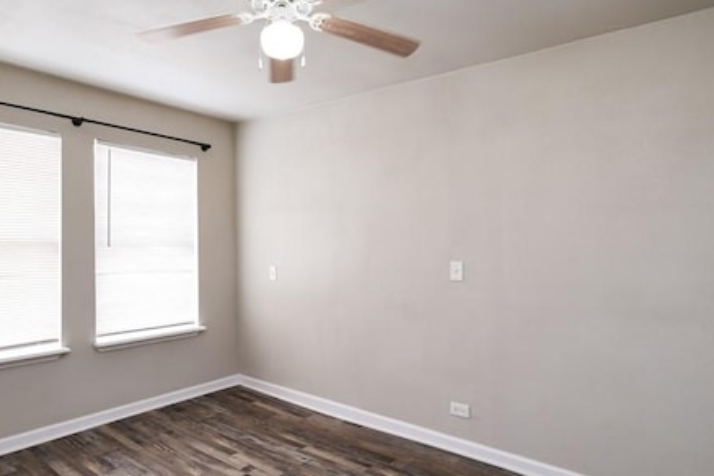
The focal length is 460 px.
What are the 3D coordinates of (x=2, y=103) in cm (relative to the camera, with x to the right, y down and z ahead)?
(-233, -88, 285)

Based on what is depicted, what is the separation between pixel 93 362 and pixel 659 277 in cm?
371

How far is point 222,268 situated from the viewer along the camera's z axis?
4.35 meters

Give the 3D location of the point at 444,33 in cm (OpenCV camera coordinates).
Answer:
(46, -111, 259)

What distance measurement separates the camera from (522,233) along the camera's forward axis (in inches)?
114

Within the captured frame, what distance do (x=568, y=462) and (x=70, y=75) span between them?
13.3 feet

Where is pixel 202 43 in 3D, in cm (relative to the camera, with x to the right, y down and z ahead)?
(-88, -110, 258)

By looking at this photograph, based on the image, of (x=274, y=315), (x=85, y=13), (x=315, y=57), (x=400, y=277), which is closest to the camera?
(x=85, y=13)

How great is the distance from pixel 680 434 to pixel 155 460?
2.97 m

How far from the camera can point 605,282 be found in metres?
2.65

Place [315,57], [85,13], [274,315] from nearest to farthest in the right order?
[85,13], [315,57], [274,315]

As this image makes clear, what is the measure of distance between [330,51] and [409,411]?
2.49 m

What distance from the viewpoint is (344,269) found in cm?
369

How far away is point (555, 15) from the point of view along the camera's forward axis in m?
2.43

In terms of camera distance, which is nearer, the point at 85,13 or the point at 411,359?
the point at 85,13

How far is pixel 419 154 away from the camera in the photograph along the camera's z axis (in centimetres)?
331

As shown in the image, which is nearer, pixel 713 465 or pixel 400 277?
pixel 713 465

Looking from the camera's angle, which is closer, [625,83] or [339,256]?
[625,83]

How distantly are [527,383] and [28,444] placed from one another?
10.8ft

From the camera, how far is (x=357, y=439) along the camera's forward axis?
3.28 m

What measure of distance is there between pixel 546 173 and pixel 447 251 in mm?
776

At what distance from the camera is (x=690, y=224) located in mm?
2442

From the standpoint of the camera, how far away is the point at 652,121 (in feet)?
8.31
